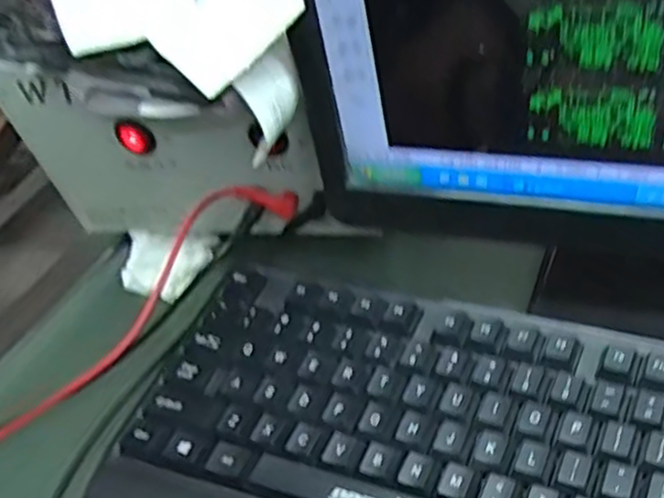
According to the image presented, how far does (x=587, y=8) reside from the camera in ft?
0.908

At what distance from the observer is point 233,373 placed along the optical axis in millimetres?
358

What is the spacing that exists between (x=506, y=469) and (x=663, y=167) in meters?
0.153

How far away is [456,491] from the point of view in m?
0.275

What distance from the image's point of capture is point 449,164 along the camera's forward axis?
1.131 feet

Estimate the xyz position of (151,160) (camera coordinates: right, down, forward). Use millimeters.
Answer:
(-98, -46, 459)

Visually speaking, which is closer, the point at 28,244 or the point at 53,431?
the point at 53,431

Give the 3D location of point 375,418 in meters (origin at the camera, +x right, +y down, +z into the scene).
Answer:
(0.020, 0.079, 0.313)

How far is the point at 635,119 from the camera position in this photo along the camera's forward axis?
0.944ft

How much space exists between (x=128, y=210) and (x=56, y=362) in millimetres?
109

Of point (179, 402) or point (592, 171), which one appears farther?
point (179, 402)

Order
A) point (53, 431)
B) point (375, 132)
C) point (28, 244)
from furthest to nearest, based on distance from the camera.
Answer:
1. point (28, 244)
2. point (53, 431)
3. point (375, 132)

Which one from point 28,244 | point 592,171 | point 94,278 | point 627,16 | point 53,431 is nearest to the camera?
point 627,16

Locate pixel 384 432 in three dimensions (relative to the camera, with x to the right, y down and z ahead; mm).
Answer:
(23, 84, 307)

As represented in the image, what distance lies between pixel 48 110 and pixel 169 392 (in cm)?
18.7

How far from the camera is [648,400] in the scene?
0.274 m

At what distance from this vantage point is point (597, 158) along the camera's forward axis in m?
0.305

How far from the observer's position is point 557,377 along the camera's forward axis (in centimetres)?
29.6

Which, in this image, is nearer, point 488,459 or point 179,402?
point 488,459

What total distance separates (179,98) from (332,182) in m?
0.078

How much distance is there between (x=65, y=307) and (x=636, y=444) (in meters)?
0.376

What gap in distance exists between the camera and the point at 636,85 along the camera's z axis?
281mm

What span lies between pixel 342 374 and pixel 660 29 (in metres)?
0.206
